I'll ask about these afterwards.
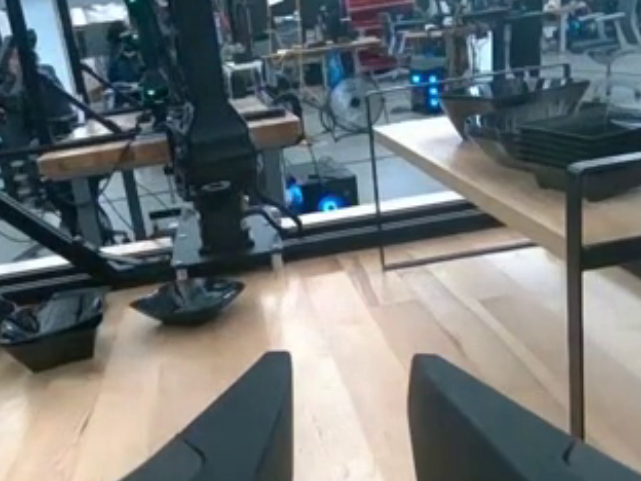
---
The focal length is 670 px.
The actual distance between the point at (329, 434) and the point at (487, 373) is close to 0.133 metres.
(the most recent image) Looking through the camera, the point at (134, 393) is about 0.513 metres away.
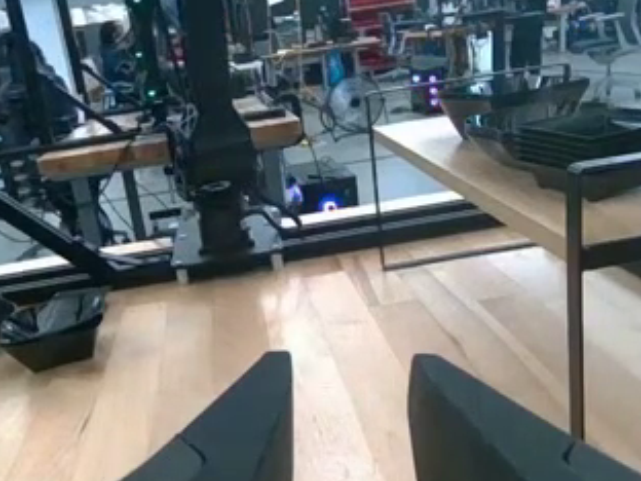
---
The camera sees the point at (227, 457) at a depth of 0.068 metres.
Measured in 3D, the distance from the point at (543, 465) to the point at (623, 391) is 0.428 metres.
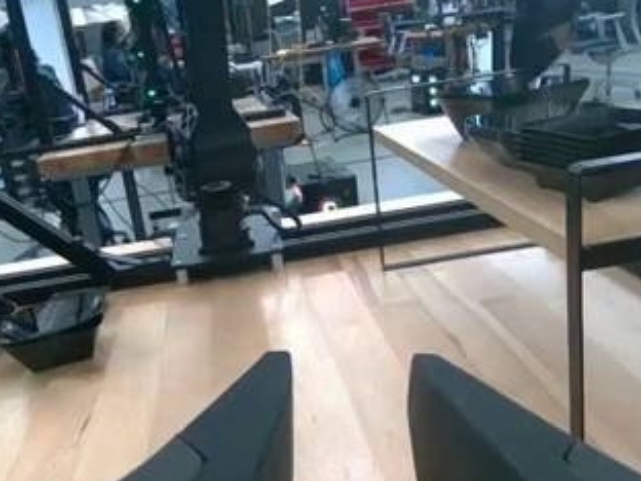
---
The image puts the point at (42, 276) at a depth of 0.779 metres.
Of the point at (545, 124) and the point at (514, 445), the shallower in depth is the point at (514, 445).
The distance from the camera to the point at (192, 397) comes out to 0.501 metres.
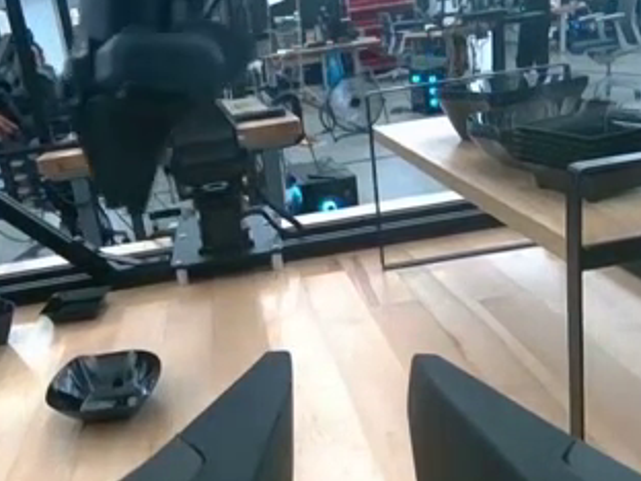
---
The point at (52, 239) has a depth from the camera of 0.738 metres.
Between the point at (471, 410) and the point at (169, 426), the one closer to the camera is the point at (471, 410).
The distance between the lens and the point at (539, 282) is 0.641 metres.
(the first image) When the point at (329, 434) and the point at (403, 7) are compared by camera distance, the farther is the point at (403, 7).
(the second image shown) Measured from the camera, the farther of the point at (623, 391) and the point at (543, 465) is the point at (623, 391).
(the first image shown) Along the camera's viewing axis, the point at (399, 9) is 3.419 metres out.
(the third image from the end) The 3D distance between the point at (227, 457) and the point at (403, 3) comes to 3.584 metres.
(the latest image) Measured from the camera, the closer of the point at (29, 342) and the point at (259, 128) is the point at (29, 342).
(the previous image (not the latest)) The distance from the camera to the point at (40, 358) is 0.567 metres.
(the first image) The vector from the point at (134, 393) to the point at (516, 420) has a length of 0.476 metres.
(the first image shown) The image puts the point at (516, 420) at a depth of 0.081 metres.
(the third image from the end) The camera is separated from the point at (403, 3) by 3.423 metres.
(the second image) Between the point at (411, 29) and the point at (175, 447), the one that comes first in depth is the point at (175, 447).
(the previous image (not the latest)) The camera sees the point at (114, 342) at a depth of 0.614 metres.
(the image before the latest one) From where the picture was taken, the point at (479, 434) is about 0.076 metres away.
